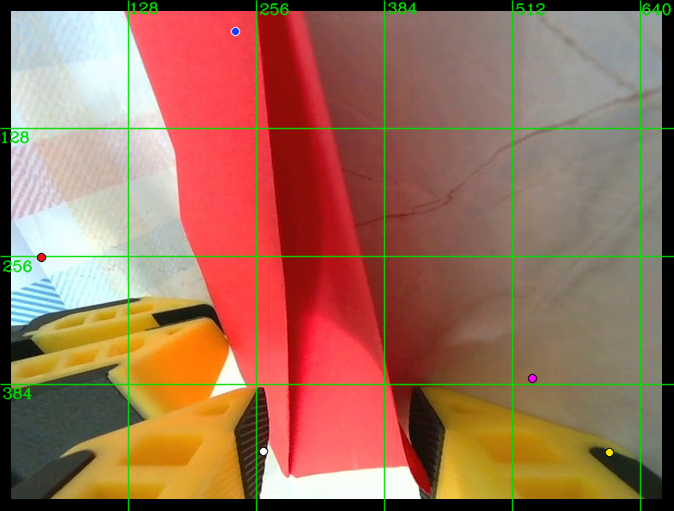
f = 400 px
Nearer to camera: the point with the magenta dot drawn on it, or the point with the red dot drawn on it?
It's the point with the magenta dot drawn on it.
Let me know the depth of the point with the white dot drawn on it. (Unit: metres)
0.09 m from the camera.
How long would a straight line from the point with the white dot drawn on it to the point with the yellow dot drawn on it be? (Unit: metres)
It's about 0.07 m.
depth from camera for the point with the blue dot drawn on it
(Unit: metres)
I'd estimate 0.08 m.
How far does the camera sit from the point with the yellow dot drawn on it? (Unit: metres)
Estimated at 0.06 m.
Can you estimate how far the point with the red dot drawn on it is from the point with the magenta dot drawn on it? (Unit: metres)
They're about 0.55 m apart.
